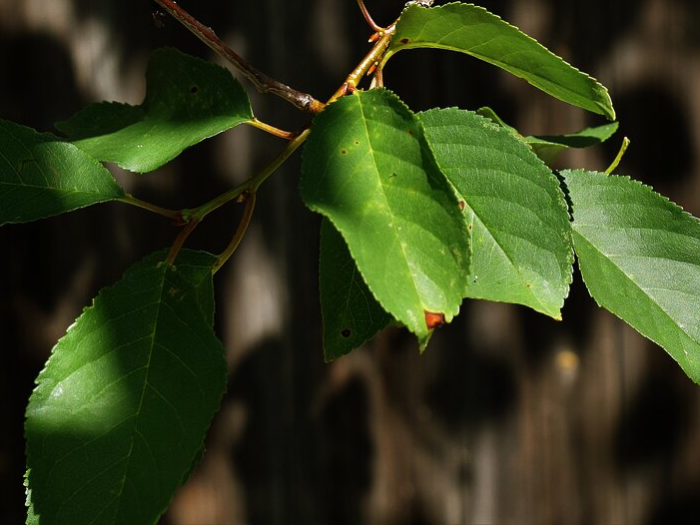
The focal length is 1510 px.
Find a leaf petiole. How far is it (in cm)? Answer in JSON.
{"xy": [238, 232], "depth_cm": 37.4}
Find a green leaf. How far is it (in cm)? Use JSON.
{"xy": [389, 207], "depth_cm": 33.4}
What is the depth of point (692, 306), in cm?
37.7
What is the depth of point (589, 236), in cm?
39.0
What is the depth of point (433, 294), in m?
0.324
